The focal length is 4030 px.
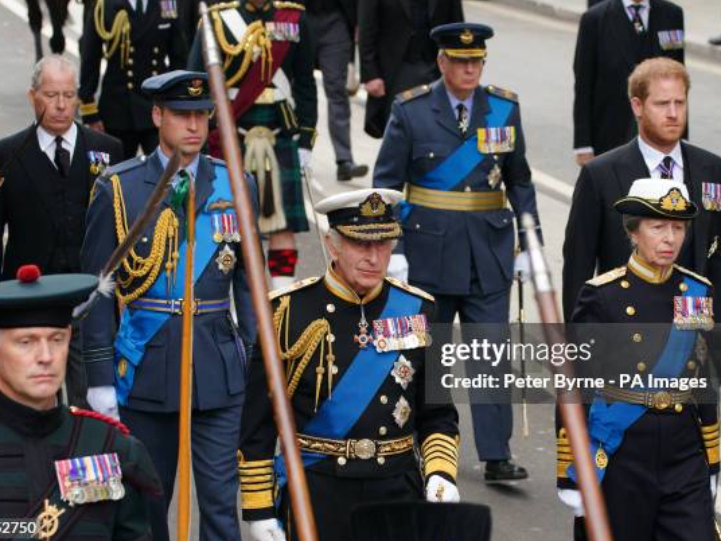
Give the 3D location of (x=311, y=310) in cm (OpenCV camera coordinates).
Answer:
(-17, 14, 1395)

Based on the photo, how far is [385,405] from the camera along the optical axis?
13774mm

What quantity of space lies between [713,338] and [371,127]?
45.9 ft

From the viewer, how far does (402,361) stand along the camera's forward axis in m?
13.9

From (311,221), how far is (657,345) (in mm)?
15402

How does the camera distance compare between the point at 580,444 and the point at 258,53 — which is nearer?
the point at 580,444

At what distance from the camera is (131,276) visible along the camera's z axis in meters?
16.0

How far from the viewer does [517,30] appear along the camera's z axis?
47.5 m

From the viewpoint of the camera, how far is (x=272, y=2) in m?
24.5

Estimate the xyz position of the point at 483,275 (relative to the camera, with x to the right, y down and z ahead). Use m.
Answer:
(0.61, 0.02, 20.02)

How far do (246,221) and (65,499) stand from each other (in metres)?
1.91

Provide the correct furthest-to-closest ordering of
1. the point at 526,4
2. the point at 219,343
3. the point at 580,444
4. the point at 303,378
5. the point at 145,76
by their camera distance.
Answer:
the point at 526,4 > the point at 145,76 > the point at 219,343 > the point at 303,378 > the point at 580,444

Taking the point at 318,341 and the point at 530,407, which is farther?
the point at 530,407

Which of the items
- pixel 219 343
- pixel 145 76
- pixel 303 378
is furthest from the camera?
pixel 145 76

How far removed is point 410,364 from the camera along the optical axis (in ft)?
45.8

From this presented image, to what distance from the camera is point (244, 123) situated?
24686 millimetres

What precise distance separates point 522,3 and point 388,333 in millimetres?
37637

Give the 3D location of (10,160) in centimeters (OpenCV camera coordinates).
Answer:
(-156, -49, 1792)

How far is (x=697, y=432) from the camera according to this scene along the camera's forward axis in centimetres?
1509

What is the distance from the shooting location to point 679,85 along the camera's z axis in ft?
56.3

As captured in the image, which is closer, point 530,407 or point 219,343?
point 219,343

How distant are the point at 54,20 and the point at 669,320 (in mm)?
23149

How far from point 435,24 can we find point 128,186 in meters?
13.1
